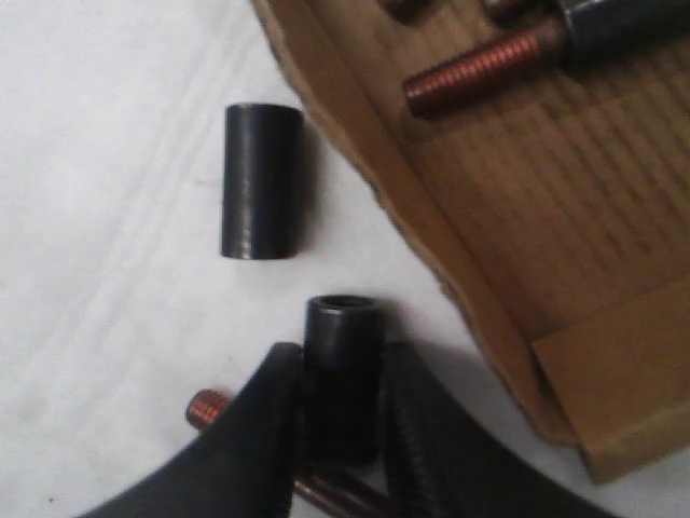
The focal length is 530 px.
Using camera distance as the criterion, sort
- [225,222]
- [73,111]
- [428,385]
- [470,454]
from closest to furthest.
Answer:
[470,454] → [428,385] → [225,222] → [73,111]

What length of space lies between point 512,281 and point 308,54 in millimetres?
63

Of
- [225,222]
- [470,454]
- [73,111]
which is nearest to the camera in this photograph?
[470,454]

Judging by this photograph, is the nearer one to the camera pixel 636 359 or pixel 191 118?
pixel 636 359

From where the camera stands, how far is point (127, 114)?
0.135m

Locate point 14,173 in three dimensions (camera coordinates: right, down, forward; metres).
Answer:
(-0.090, -0.017, 0.143)

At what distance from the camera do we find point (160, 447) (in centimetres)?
13.7

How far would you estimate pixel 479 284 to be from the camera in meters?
0.103

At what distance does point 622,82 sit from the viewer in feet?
0.356

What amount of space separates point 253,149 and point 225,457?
0.204 ft

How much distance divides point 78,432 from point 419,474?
0.348 ft

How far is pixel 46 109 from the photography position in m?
0.140

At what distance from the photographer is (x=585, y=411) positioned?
0.084 meters

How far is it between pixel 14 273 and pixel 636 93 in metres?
0.159

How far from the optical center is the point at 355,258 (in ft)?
0.407

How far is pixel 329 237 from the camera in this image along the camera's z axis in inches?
4.92

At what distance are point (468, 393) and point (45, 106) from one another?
0.130 metres

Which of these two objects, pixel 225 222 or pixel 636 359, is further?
pixel 225 222

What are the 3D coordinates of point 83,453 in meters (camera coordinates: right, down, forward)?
(-0.071, 0.059, 0.143)

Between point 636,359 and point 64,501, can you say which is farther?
point 64,501

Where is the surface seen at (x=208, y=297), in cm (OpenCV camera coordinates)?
(-3.5, 1.6, 13.3)

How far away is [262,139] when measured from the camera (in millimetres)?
111

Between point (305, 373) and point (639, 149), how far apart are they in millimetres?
83
